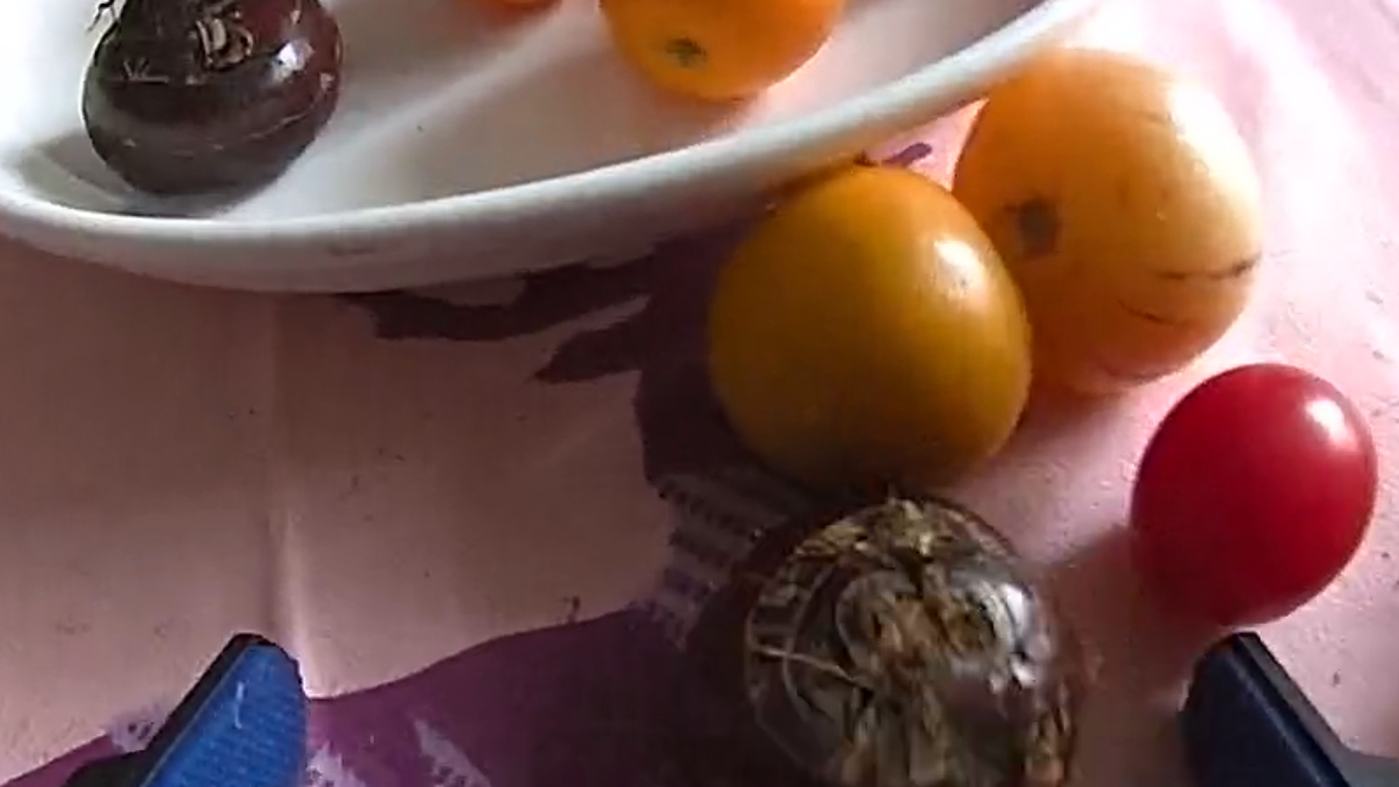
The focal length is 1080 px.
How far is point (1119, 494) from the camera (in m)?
0.129
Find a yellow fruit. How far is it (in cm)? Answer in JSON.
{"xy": [1110, 218], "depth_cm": 11.6}
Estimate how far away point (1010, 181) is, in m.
0.124
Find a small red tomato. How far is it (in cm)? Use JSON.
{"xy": [1254, 490], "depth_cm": 10.4}
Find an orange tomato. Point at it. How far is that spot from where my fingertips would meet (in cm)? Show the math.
Where the fingertips would meet: at (739, 629), depth ≈ 13.1 cm
Orange tomato: at (871, 327), depth ≈ 11.0 cm
Ahead = object depth − fingertip depth = 11.0 − 13.1 = -2.1 cm
Right of the fingertips ≈ 1.4 cm
Down from the fingertips ≈ -3.7 cm
Total distance = √(ahead² + right² + down²) = √((-2.1)² + 1.4² + (-3.7)²) = 4.5 cm
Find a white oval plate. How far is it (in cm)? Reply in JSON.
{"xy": [1034, 20], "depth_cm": 12.4}
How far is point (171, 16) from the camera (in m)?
0.138
